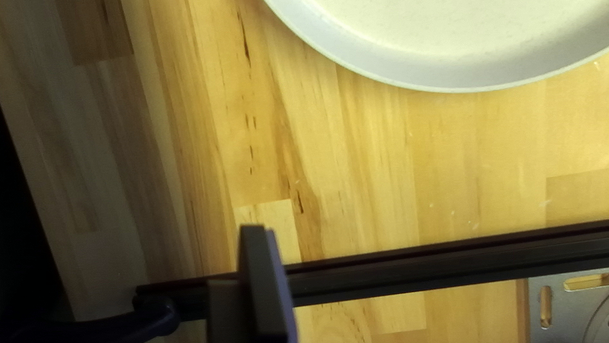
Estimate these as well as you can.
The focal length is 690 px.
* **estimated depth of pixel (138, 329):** 0.40 meters.
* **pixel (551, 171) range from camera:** 0.41 meters.
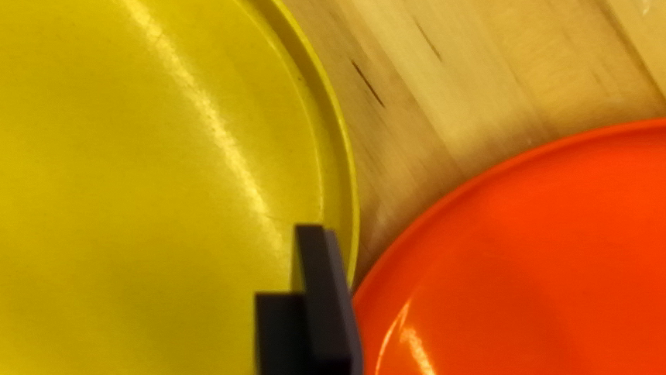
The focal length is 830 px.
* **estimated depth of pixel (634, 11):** 0.29 meters.
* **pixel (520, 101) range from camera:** 0.31 meters.
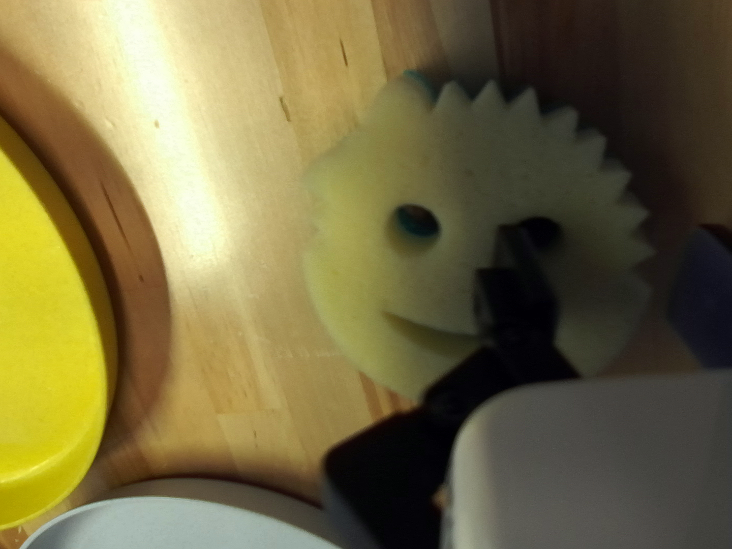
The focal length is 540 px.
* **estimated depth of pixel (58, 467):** 0.26 meters.
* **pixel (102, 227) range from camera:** 0.22 meters.
